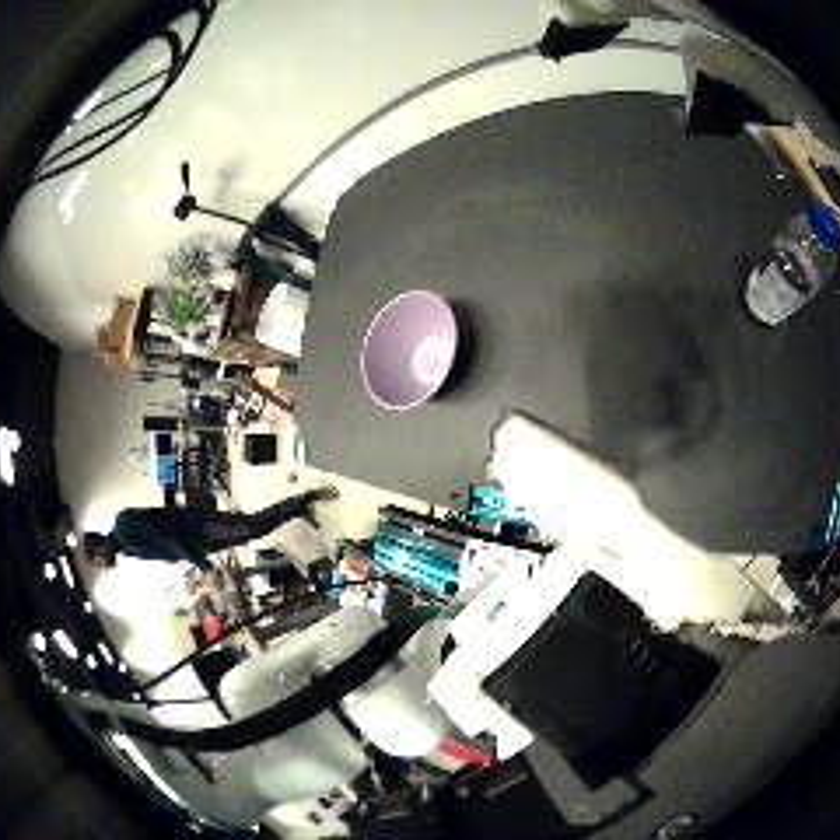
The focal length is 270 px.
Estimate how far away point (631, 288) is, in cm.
29.8
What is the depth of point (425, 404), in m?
0.453
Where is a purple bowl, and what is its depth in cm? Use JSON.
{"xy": [411, 344], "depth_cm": 46.1}
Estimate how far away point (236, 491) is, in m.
3.246
